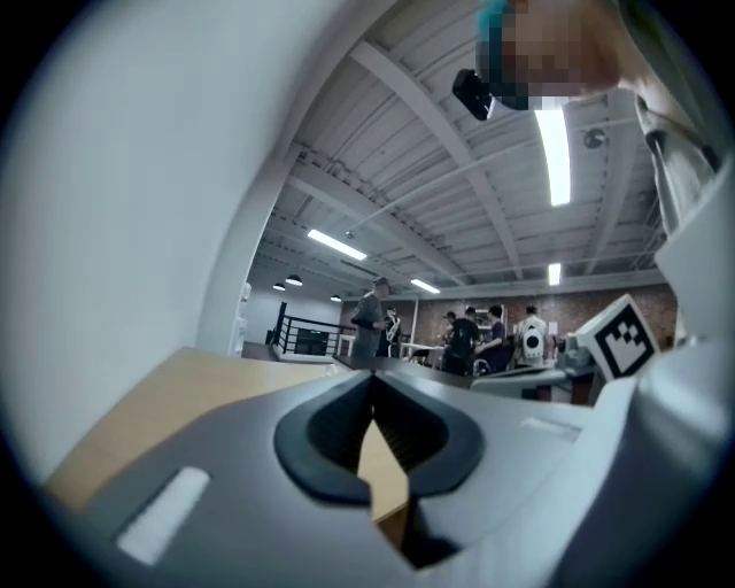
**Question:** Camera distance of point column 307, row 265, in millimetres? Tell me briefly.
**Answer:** In this image, the depth of point column 307, row 265 is roughly 5005 millimetres.

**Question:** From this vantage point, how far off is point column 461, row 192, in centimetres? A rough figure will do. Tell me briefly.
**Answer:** The range from the camera to point column 461, row 192 is 196 centimetres.

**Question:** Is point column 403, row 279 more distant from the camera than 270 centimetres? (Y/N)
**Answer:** Y.

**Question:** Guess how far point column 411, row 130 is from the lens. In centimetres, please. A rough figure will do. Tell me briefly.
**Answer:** The camera is separated from point column 411, row 130 by 133 centimetres.

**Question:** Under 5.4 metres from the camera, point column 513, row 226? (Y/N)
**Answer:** Y.

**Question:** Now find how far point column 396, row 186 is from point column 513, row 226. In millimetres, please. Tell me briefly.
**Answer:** Measured in 3D, the distance from point column 513, row 226 to point column 396, row 186 is 2013 millimetres.

